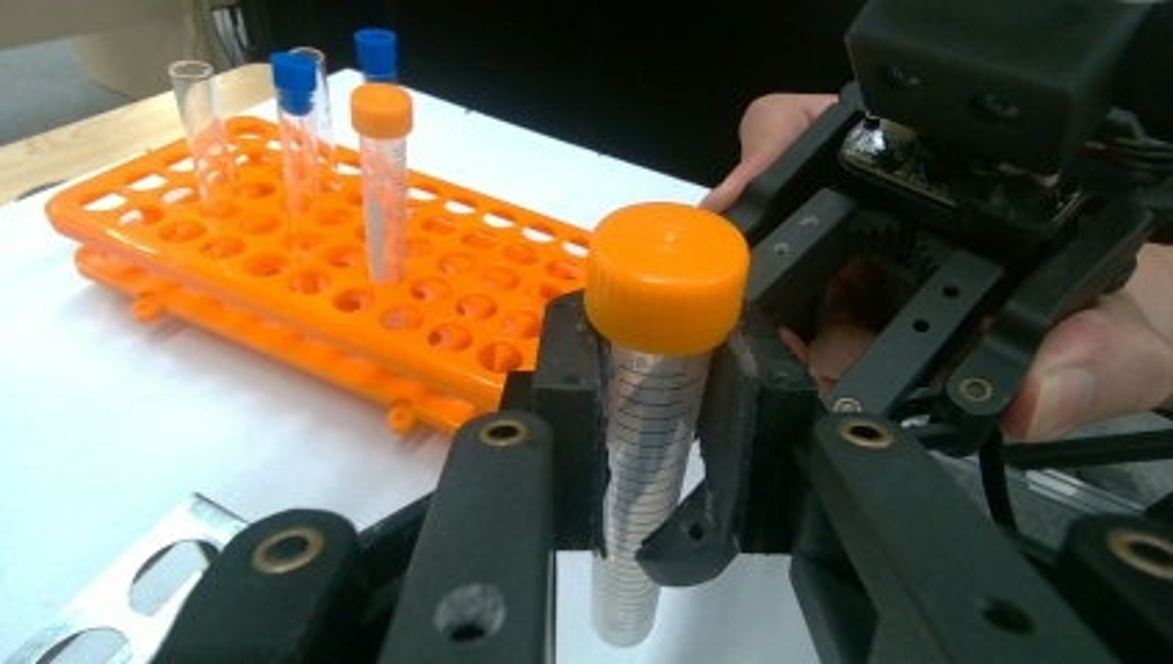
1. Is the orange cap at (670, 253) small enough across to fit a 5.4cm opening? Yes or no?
yes
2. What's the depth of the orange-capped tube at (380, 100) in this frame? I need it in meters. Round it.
0.21m
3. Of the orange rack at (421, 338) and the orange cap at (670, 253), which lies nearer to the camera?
the orange cap
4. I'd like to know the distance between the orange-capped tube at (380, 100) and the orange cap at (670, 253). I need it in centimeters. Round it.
16cm
